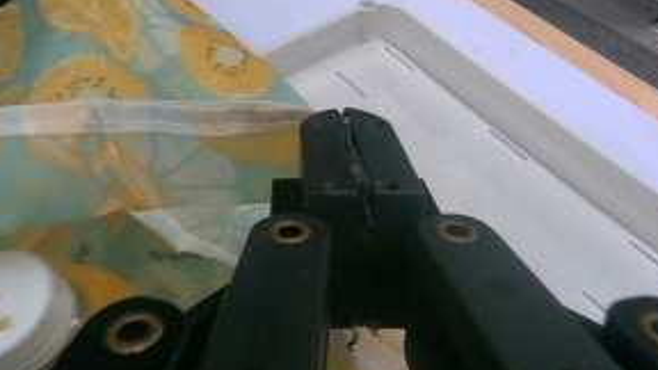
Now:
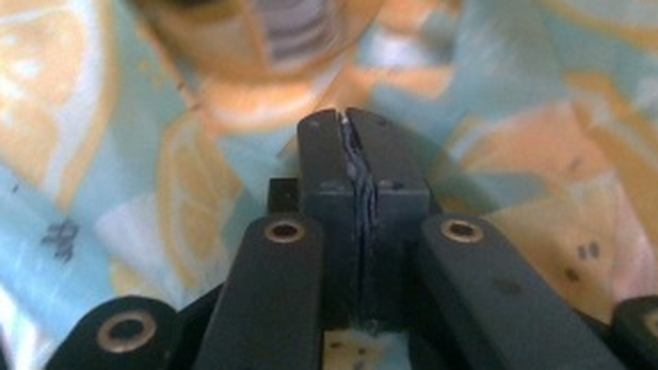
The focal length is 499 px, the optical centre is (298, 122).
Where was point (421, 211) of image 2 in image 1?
on the gripper
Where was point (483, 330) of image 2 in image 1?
on the gripper
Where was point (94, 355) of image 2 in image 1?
on the gripper
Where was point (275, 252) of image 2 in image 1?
on the gripper
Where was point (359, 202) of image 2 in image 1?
moved
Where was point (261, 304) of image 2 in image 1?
on the gripper
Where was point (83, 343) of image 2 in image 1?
on the gripper
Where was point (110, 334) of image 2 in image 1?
on the gripper
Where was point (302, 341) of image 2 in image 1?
on the gripper
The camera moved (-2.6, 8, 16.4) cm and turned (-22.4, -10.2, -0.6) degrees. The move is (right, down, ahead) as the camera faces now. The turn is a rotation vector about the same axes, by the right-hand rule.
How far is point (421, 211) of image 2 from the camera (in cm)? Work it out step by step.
Match in image 1: it moves with the camera, so can't triangulate
Estimated depth ~ 7.5 cm
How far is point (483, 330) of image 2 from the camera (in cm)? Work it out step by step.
Match in image 1: it moves with the camera, so can't triangulate
Estimated depth ~ 5.3 cm
